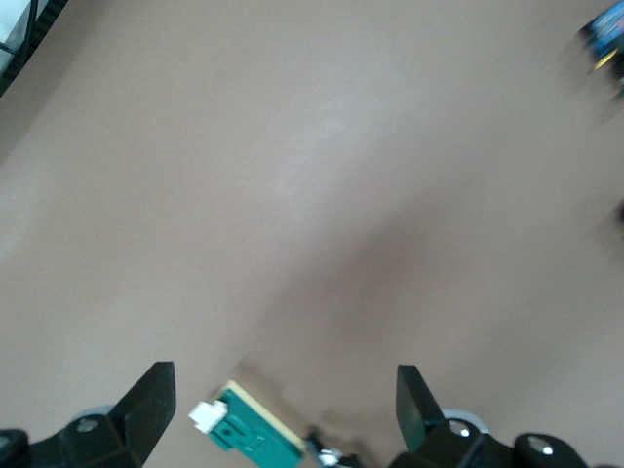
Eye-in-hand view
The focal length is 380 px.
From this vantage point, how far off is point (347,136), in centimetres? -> 39.2
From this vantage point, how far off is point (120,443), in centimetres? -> 10.4
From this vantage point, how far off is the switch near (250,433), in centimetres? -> 40.5
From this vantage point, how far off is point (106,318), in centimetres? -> 44.4
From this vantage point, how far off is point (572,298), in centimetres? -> 39.7
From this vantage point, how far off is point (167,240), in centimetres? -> 42.5
